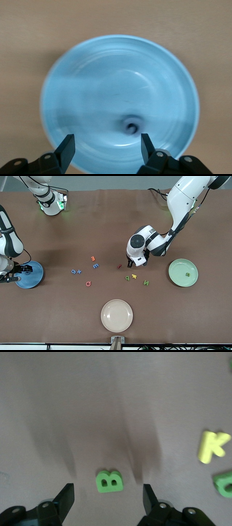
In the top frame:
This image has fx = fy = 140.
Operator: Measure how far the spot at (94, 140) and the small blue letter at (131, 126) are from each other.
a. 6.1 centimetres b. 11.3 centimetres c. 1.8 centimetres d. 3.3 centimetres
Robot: a
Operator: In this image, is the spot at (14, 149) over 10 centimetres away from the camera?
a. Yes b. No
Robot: a
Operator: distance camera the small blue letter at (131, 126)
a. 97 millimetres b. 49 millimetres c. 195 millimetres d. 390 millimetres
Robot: c
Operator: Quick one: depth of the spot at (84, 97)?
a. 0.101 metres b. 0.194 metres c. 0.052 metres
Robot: b
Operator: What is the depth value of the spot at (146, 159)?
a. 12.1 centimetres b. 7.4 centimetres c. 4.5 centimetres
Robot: a
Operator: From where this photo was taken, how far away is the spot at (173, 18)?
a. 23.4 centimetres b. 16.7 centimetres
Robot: b
